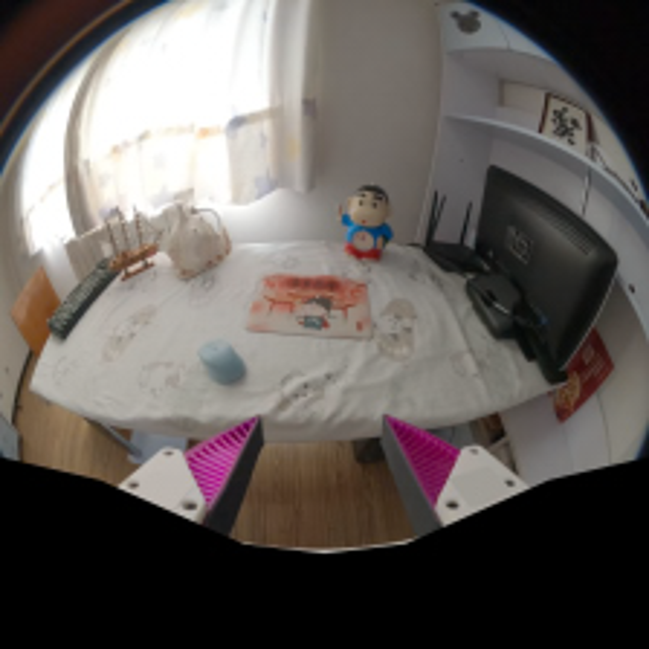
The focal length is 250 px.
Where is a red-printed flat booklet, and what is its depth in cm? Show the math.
Position in the image: (311, 302)
Endpoints: (254, 302), (370, 309)
Apparent size = sqrt((370 - 254)^2 + (309 - 302)^2) = 116 px
Real size: about 26.4 cm
Depth = focal length * real size / apparent size = 250 * 26.4 / 116 = 56.9 cm
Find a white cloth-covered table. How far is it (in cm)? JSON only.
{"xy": [175, 372], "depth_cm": 41.0}
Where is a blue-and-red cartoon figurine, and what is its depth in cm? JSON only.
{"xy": [366, 221], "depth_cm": 62.0}
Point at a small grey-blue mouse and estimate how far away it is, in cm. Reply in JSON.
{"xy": [224, 366], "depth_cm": 40.0}
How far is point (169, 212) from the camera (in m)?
0.772
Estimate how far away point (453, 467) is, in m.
0.084
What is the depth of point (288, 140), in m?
0.686
